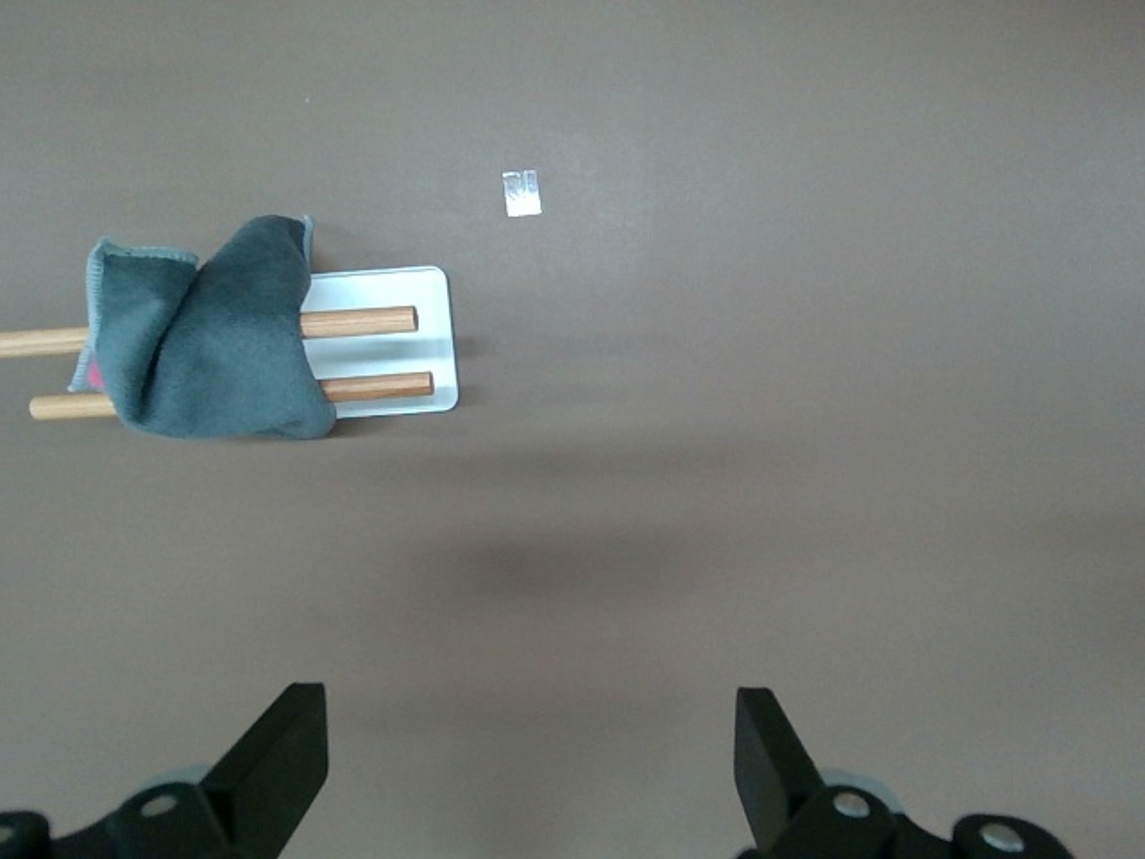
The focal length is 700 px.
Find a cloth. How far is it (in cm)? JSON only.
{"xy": [197, 357], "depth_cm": 36.7}
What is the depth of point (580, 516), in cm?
54.3
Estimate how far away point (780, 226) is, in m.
0.510
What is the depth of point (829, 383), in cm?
53.2
